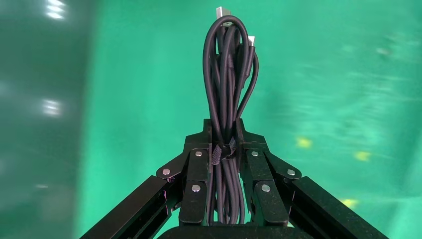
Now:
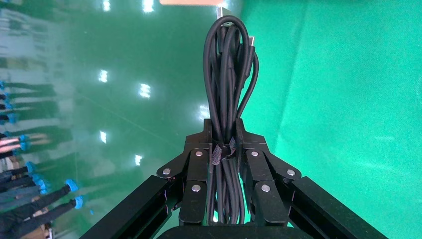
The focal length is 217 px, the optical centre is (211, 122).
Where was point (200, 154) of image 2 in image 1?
on the gripper
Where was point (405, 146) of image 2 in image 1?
[284, 147]
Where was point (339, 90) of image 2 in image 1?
hidden
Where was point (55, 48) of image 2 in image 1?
out of view
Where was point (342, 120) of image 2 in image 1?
hidden
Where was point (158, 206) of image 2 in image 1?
on the gripper
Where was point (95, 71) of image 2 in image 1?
out of view
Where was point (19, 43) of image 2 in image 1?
out of view
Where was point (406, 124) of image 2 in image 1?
[283, 125]
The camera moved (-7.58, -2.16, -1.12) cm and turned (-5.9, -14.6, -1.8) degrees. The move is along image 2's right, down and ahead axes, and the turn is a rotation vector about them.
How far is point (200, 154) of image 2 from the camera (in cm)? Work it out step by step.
Match in image 1: it moves with the camera, so can't triangulate
Estimated depth ≈ 12.2 cm
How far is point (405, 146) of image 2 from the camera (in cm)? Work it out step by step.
Match in image 1: (284, 147)
Lens distortion: small
Corrected for the turn = (284, 147) rotated by (5.9, 14.6, 1.8) degrees = (351, 130)
Shift in x = 351 - 405 = -54 px
Pixels from centre = 351 - 211 = 140 px
Depth = (focal length · move right - pixels from centre · move ahead) / shift = (217 · (-7.58) - 140 · (-1.12)) / (-54) = (-1644.86 - (-156.8)) / (-54) = -1488.06 / (-54) = 27.6 cm
